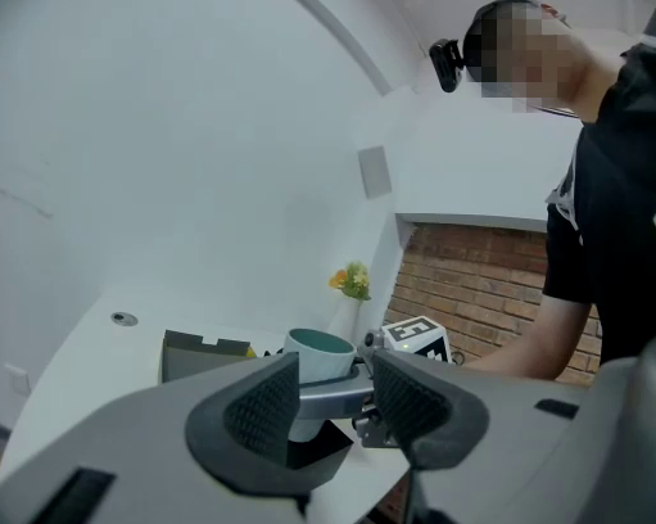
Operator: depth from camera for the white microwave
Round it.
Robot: not in this picture
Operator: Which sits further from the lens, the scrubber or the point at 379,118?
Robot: no scrubber in this image
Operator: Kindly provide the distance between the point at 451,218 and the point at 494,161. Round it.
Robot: 30cm
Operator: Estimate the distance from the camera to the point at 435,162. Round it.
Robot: 74cm
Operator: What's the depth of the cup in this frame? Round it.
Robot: 17cm
